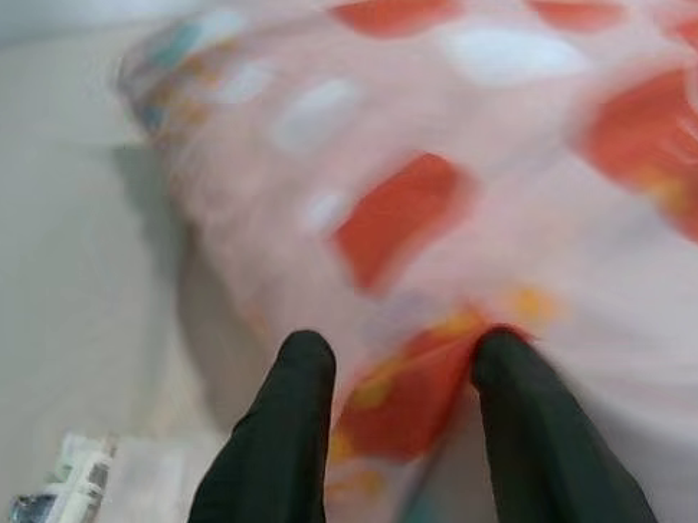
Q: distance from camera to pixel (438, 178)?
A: 17.1cm.
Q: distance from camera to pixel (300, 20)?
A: 27.0cm.
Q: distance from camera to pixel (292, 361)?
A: 9.3cm.
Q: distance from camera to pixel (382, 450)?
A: 11.9cm.
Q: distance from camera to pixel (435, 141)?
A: 18.2cm.
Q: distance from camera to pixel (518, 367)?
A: 8.9cm.
